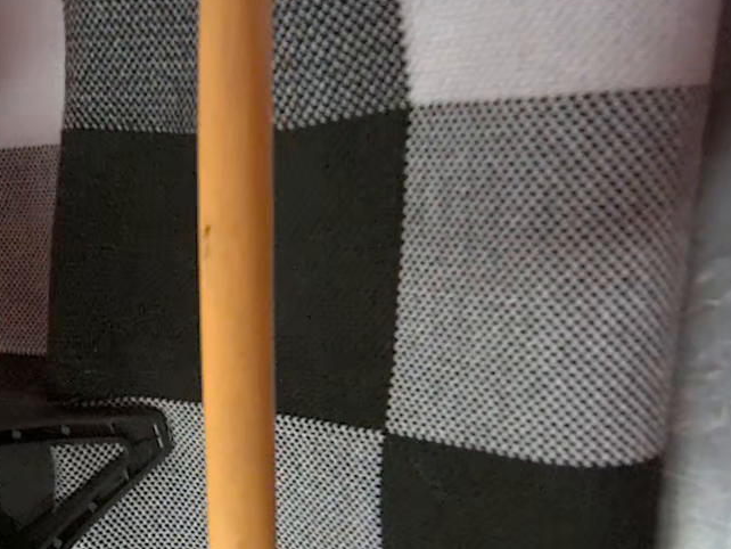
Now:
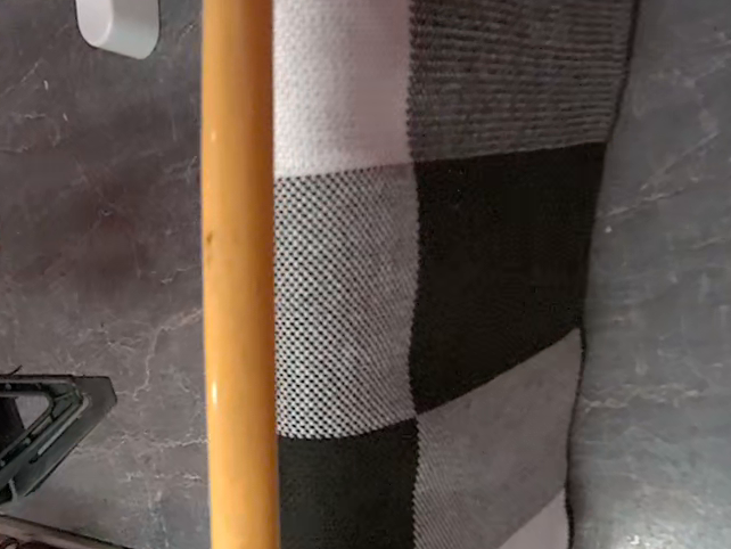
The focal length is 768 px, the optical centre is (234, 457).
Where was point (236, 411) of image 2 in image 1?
moved
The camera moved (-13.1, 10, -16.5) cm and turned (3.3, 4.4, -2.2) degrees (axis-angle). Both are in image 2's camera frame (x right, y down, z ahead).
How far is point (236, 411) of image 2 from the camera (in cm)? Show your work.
Same point in image 1: it moved, so can't triangulate
Depth ≈ 11.7 cm
